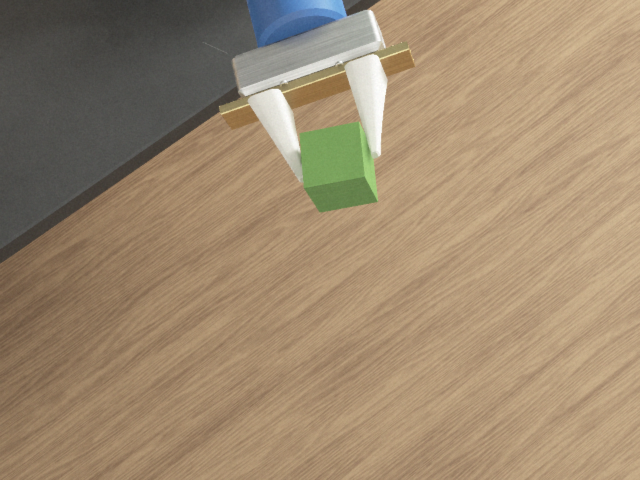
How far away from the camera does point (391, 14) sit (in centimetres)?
188.1

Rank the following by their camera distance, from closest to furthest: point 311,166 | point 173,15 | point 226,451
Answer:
point 311,166
point 173,15
point 226,451

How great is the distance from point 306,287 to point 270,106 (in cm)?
110.7

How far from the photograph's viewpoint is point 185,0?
3.156 ft

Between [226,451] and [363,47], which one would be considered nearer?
[363,47]

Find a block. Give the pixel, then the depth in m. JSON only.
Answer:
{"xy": [338, 167], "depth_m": 0.626}

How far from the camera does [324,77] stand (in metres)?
0.658

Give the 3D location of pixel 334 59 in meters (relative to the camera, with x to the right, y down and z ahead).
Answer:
(0.008, -0.103, 0.658)

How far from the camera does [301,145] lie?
0.638 m

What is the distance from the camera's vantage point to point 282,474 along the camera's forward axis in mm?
1675

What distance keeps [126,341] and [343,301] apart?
0.333 metres

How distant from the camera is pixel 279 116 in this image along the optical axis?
0.655 m

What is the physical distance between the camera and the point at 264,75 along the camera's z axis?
0.665 meters

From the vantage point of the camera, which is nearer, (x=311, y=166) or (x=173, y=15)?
(x=311, y=166)

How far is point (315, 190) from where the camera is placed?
2.070ft

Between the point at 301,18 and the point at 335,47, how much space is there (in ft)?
0.085

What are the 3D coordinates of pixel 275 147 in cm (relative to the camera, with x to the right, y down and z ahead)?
(-7.0, -14.6, 181.7)

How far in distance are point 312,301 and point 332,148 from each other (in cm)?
112.5
